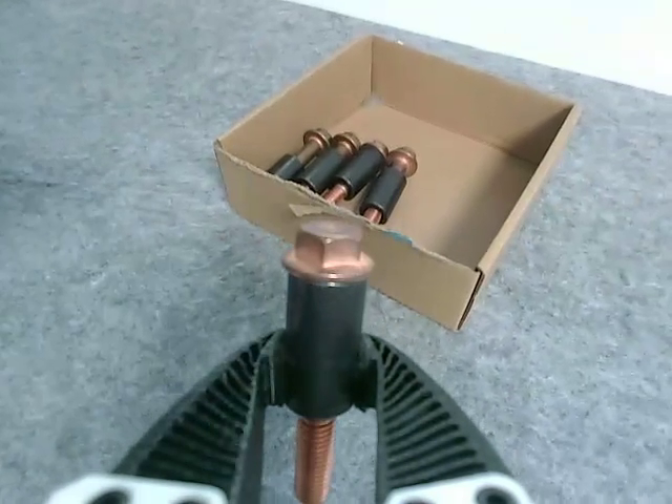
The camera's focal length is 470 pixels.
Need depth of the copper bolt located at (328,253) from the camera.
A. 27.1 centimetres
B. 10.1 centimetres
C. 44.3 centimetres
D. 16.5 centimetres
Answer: B
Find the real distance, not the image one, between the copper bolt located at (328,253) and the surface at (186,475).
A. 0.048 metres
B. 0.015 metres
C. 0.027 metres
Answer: A
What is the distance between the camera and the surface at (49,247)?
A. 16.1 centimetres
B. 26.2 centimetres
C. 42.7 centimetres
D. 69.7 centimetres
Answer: B
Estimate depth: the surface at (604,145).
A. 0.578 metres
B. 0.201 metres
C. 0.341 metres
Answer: C
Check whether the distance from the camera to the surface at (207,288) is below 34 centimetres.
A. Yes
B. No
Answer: A
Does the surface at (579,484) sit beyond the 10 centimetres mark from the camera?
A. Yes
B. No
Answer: A
